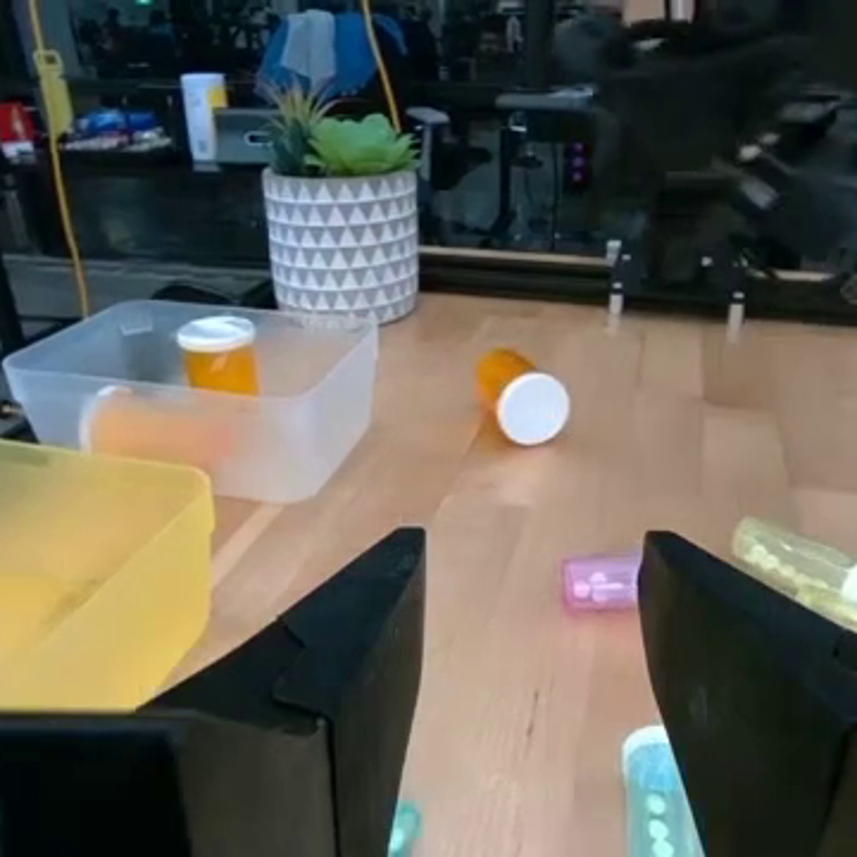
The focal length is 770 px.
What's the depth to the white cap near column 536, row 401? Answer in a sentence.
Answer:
It's roughly 46.8 cm from the lens.
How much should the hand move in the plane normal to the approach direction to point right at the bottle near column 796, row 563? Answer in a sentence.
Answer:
The sideways and vertical offset from the gripper's axis to the bottle near column 796, row 563 is 14.3 cm right and 12.3 cm down.
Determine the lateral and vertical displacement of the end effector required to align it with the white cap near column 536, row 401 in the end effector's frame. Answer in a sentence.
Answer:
The gripper should go 3.1 cm right and 8.5 cm down.
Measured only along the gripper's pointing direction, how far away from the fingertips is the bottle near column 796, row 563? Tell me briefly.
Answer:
Roughly 22.1 cm.
